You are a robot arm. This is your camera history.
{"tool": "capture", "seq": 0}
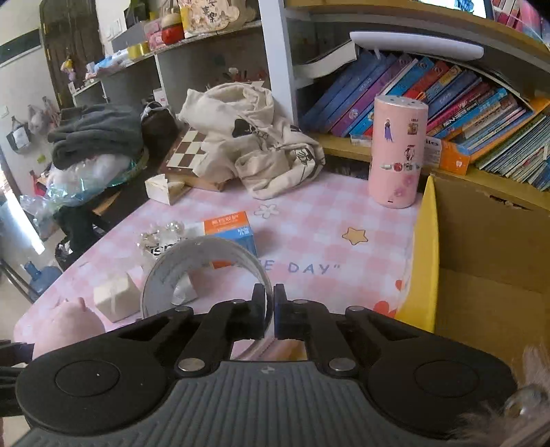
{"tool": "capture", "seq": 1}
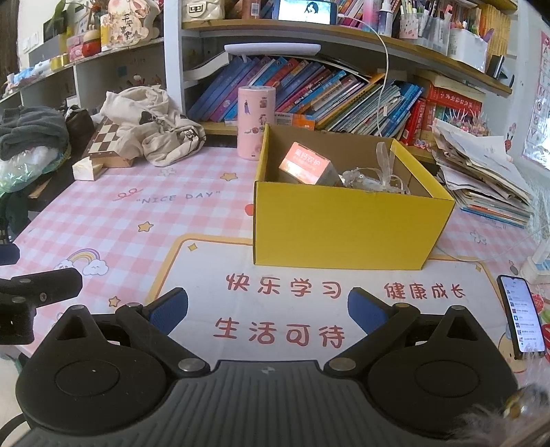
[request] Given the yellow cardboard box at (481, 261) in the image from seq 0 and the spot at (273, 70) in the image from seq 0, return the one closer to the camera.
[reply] The yellow cardboard box at (481, 261) in the image from seq 0
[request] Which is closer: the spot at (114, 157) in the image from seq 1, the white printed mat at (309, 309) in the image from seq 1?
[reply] The white printed mat at (309, 309) in the image from seq 1
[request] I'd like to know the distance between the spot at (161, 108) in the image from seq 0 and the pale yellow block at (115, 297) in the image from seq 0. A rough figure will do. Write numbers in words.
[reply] Forty-six centimetres
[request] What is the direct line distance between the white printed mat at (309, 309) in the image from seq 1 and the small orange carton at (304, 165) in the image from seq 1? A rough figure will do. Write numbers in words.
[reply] Seventeen centimetres
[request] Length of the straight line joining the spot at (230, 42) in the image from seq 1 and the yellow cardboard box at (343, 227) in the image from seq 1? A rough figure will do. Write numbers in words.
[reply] Seventy-eight centimetres
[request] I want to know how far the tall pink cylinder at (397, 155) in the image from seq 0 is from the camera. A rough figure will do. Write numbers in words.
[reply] Thirty-two centimetres
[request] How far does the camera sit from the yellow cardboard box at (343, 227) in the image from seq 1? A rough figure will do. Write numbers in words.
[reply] Twenty-eight centimetres
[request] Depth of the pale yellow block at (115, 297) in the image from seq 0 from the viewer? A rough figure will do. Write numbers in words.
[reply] Twenty-five centimetres
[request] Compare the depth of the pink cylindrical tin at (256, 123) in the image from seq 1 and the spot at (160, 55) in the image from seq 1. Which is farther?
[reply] The spot at (160, 55) in the image from seq 1
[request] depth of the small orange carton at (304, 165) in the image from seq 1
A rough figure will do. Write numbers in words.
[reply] Thirty centimetres
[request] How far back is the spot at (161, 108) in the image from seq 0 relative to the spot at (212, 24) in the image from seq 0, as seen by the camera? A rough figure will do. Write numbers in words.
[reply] Twelve centimetres
